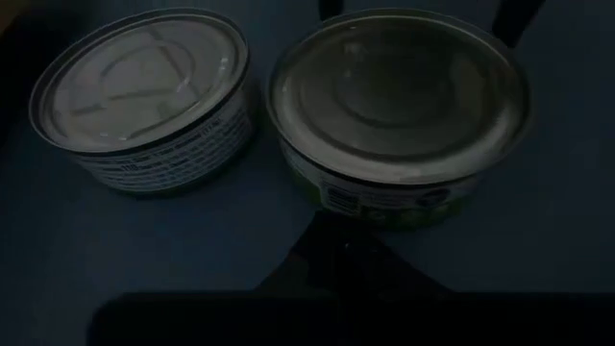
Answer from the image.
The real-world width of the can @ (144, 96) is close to 0.08 metres.
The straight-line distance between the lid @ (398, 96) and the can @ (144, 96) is 0.09 metres.
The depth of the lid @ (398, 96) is 0.10 metres.
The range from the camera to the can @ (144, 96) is 0.11 metres.
